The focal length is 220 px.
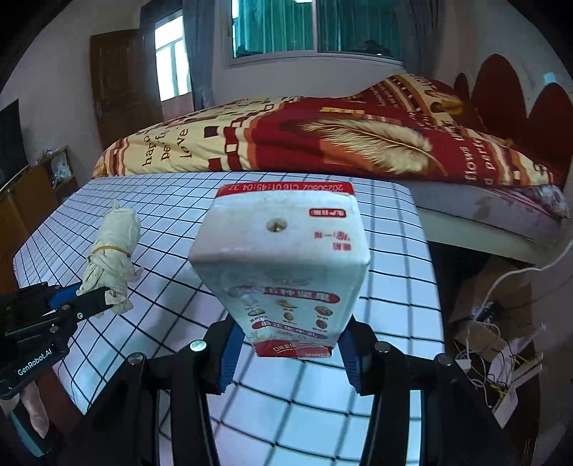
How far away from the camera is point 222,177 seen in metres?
0.469

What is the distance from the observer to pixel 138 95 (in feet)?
5.198

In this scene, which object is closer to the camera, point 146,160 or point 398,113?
point 146,160

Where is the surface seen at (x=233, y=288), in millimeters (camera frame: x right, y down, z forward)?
(-17, 13, 66)

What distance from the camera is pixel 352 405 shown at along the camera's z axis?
0.131 meters

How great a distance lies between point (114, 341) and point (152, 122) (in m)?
2.785

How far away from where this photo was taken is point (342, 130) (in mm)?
439

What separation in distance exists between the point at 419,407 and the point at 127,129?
2808mm

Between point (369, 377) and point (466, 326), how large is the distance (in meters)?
0.697

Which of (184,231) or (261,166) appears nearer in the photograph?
(184,231)

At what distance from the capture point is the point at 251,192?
0.068 metres

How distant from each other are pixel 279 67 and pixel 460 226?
72.23 inches

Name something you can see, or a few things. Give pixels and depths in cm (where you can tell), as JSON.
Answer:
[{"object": "dark cabinet", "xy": [32, 194]}, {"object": "table", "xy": [161, 229], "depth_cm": 33.1}, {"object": "power strip", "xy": [501, 362]}]

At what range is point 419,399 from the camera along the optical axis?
0.400ft

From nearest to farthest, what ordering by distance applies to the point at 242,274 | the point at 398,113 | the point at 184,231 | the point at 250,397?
1. the point at 242,274
2. the point at 250,397
3. the point at 184,231
4. the point at 398,113

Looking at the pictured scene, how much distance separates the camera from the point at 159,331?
0.189m

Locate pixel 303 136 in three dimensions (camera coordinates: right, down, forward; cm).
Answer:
(3.3, -24.7, 44.6)

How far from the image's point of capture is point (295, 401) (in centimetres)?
13.9
